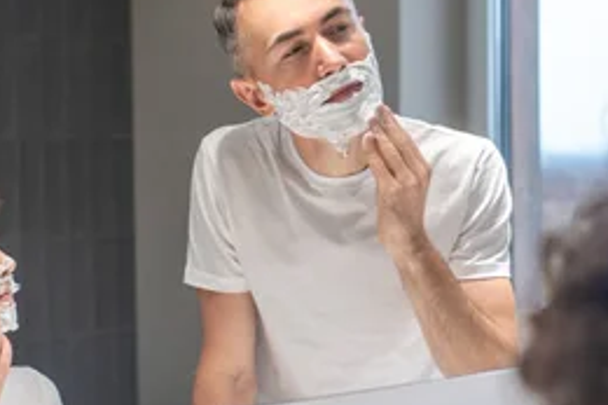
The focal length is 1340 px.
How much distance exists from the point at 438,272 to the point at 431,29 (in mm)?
237

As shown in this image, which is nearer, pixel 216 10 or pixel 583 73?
pixel 216 10

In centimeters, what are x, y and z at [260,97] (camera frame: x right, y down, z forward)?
(-4, -9, 117)

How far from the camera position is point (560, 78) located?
1389 mm

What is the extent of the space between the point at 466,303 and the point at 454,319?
0.8 inches

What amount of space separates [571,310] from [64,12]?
0.56 m

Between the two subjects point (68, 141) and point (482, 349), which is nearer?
point (68, 141)

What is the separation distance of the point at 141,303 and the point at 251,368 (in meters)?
0.13

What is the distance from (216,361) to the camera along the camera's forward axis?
1.17 meters

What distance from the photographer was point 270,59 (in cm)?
118

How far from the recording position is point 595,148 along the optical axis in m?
1.36

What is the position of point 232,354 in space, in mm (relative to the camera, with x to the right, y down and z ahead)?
(-63, 134, 1185)

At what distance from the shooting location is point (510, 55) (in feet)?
4.44

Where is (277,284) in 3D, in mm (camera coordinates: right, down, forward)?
(-24, 75, 1231)

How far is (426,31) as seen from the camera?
4.23 ft

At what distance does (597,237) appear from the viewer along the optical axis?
0.68m

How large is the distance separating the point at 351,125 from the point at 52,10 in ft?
0.99

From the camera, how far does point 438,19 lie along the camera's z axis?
1.30 m

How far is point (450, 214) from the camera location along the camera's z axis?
132 cm

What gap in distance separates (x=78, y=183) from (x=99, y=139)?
40 mm

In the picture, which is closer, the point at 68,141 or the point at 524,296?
the point at 68,141
